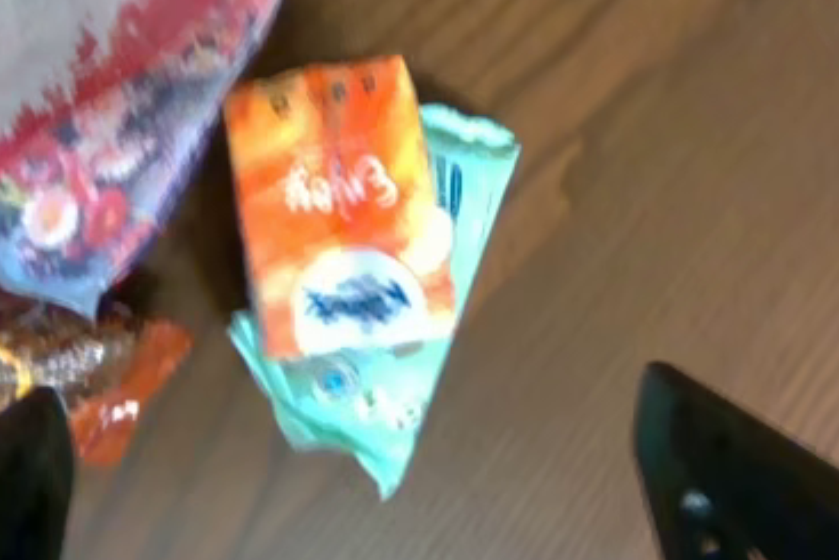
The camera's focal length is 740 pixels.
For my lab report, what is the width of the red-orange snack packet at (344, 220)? about 0.050 m
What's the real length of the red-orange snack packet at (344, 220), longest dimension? about 0.074 m
